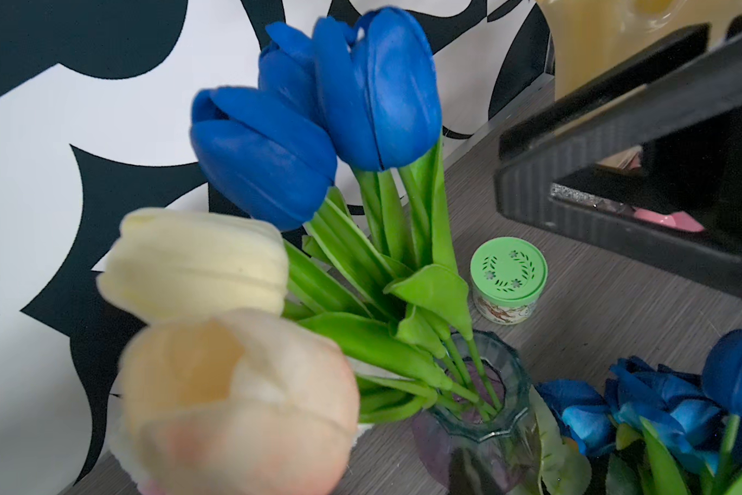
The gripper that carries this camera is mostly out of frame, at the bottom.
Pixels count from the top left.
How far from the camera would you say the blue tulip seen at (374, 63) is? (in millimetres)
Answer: It's 92 millimetres away.
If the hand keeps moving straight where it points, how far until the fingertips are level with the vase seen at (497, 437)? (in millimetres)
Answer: That'd be 74 millimetres.
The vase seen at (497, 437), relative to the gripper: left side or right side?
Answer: Should be right.
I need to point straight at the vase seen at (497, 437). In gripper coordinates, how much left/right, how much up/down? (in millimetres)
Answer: The sideways and vertical offset from the gripper's axis to the vase seen at (497, 437) is 76 millimetres to the right and 80 millimetres down.
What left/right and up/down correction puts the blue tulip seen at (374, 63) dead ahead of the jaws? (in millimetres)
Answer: Slide 4 millimetres to the right and 89 millimetres up.
